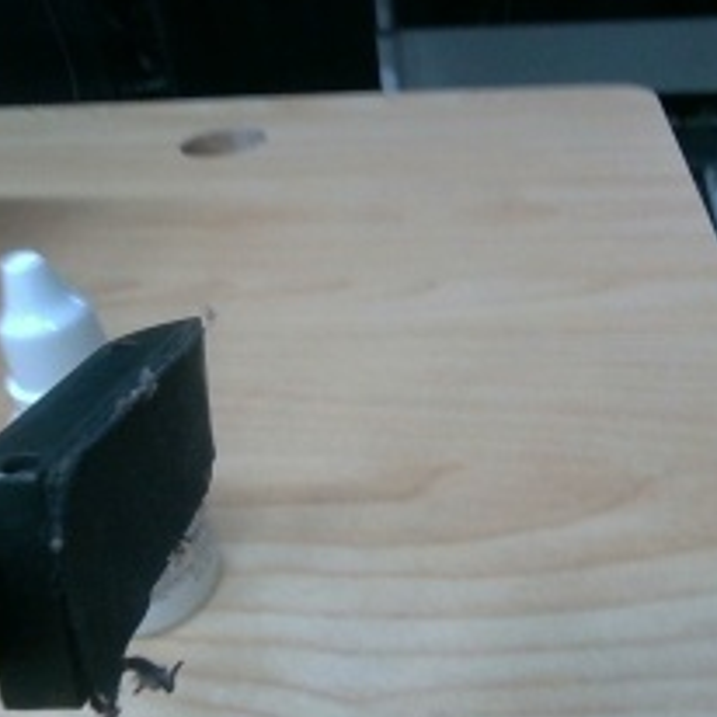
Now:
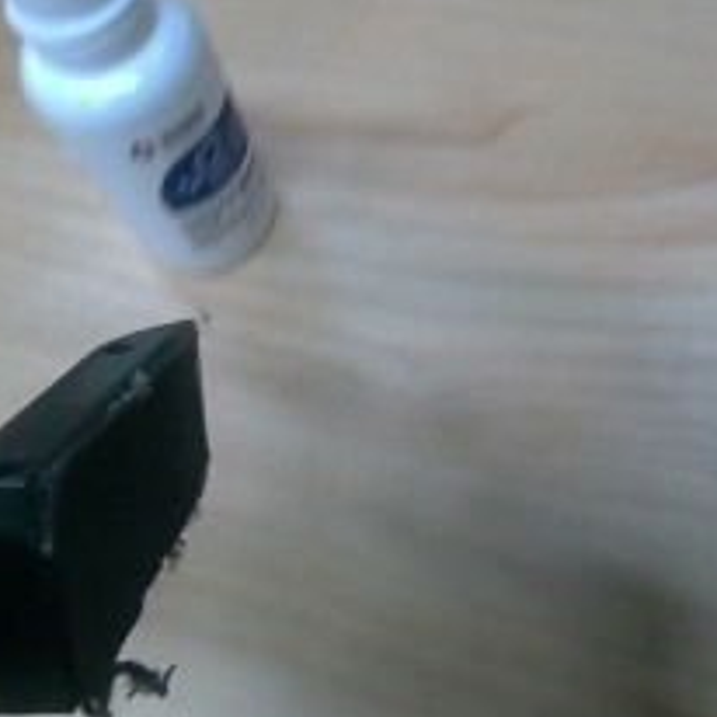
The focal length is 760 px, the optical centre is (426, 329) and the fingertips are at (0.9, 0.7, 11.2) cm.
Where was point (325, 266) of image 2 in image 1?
[268, 619]
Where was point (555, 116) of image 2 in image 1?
[471, 470]
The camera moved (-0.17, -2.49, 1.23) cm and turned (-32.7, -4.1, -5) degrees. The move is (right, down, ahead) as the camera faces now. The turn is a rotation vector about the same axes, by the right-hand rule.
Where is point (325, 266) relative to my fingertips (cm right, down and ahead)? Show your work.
Same point in image 1: (268, 619)
Lens distortion: small
Corrected for the turn = (268, 619) rotated by (32.7, 4.1, 5) degrees = (326, 158)
Parallax in y = 158 − 266 = -108 px
Pixels from centre = 158 − 329 = -171 px
Depth = (focal length × move down − pixels from centre × move ahead) / parallax = (760 × (-2.49) − (-171) × 1.23) / (-108) = (-1892.4 − (-210.33)) / (-108) = -1682.07 / (-108) = 15.6 cm
Right of the camera = (x − centre x) × depth / focal length = (325 − 426) × 15.6 / 760 = -2.1 cm
Down from the camera = (y − centre y) × depth / focal length = (266 − 329) × 15.6 / 760 = -1.3 cm
Offset = (right, down, depth) − fingertips = (-2.1, -1.3, 15.6) − (0.9, 0.7, 11.2) = (-3.0, -2.0, 4.4) cm
Between the fingers? no
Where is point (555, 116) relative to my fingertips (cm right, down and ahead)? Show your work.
Same point in image 1: (471, 470)
Lens distortion: small
Corrected for the turn = (471, 470) rotated by (32.7, 4.1, 5) degrees = (539, 25)
Parallax in y = 25 − 116 = -91 px
Pixels from centre = 25 − 329 = -304 px
Depth = (focal length × move down − pixels from centre × move ahead) / parallax = (760 × (-2.49) − (-304) × 1.23) / (-91) = (-1892.4 − (-373.92)) / (-91) = -1518.48 / (-91) = 16.7 cm
Right of the camera = (x − centre x) × depth / focal length = (555 − 426) × 16.7 / 760 = 2.8 cm
Down from the camera = (y − centre y) × depth / focal length = (116 − 329) × 16.7 / 760 = -4.7 cm
Offset = (right, down, depth) − fingertips = (2.8, -4.7, 16.7) − (0.9, 0.7, 11.2) = (1.9, -5.4, 5.5) cm
Between the fingers? no
